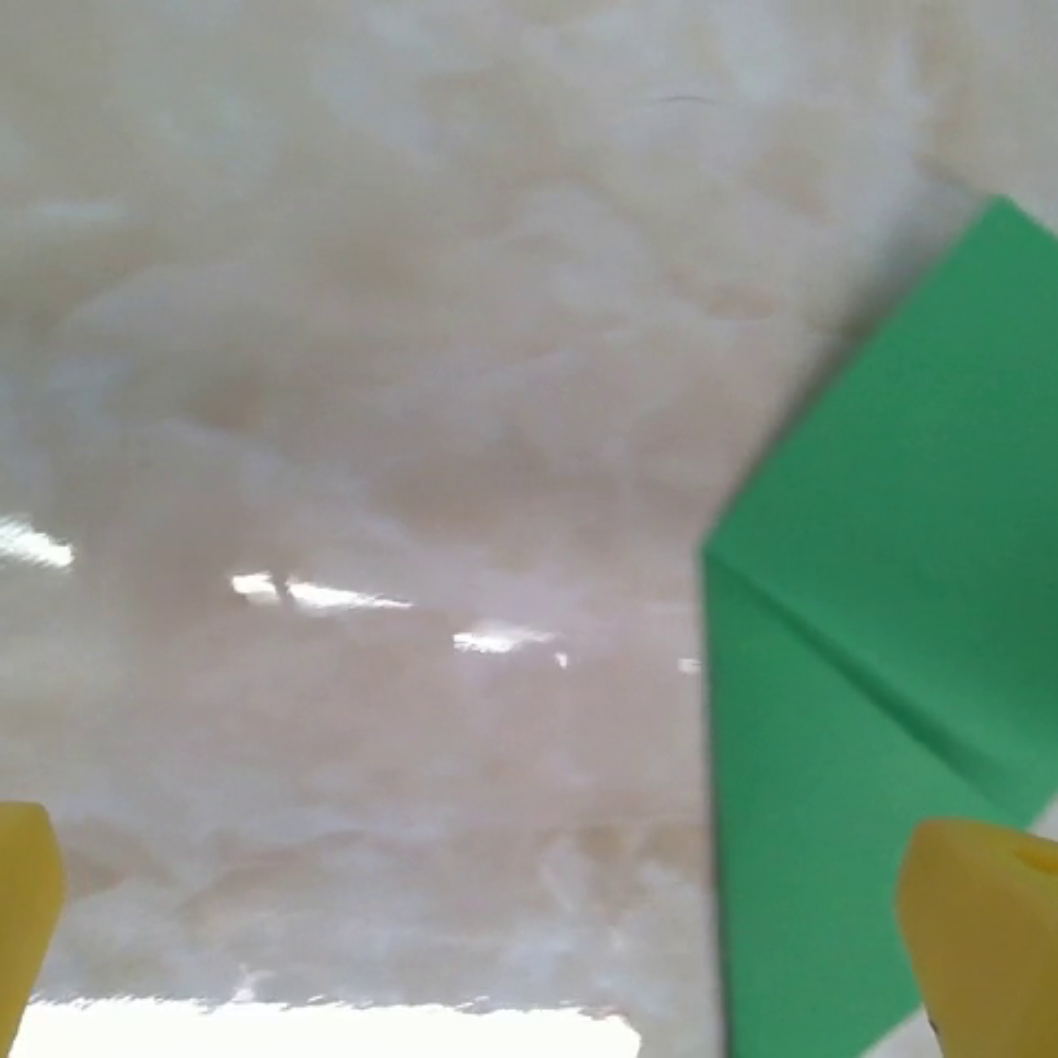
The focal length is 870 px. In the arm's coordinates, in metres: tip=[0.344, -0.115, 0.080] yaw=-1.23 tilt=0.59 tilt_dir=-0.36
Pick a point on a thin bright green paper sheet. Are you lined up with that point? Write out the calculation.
Thin bright green paper sheet: pixel (953, 571)
Spot straight below the gripper: (331, 722)
Gap right in the image ≈ 0.124 m
Gap up in the image ≈ 0.027 m
Image right, in the arm's axes = (cos(yaw), sin(yaw)) = (cos(-1.23), sin(-1.23)) = (0.334, -0.942)
Image up, in the arm's axes = (-sin(yaw), cos(yaw)) = (0.942, 0.334)
Move = gap right · image right + gap up · image up = 0.124 · (0.334, -0.942) + 0.027 · (0.942, 0.334) = (0.067, -0.108) m
Target = tip + move = (0.344, -0.115) + (0.067, -0.108) = (0.411, -0.223) m
Length of the move = √(0.067² + (-0.108)²) = 0.127 m
Lined up (within 0.02 m)? 0.127 ≥ 0.02, so no
